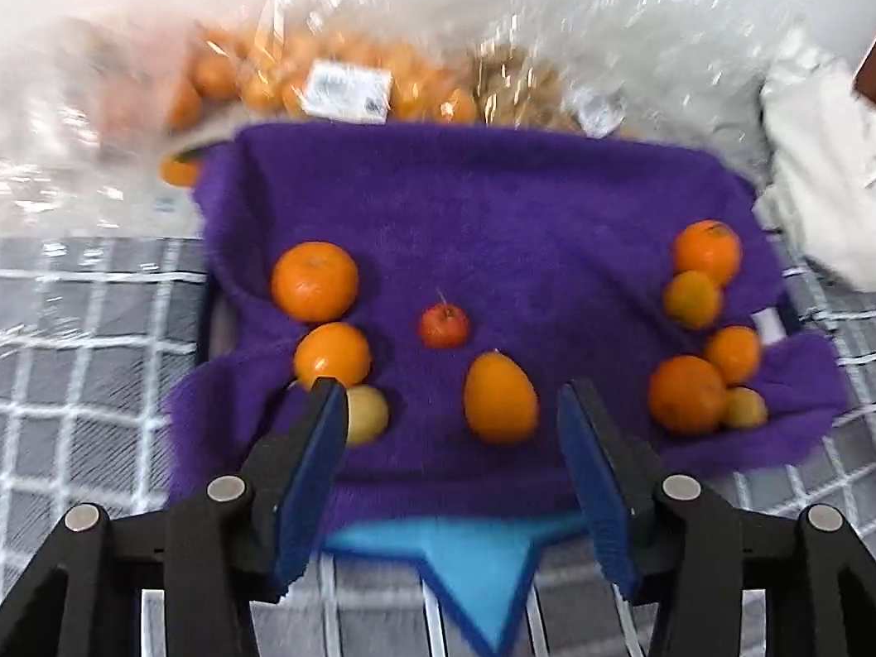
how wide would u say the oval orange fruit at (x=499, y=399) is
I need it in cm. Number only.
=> 3.2
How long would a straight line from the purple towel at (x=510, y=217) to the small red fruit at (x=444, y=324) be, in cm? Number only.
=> 9.6
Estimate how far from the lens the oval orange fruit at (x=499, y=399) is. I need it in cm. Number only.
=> 20.9
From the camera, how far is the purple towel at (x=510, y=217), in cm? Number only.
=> 30.6
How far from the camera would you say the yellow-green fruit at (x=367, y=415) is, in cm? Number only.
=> 20.3
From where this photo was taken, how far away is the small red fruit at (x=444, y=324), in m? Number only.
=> 0.238
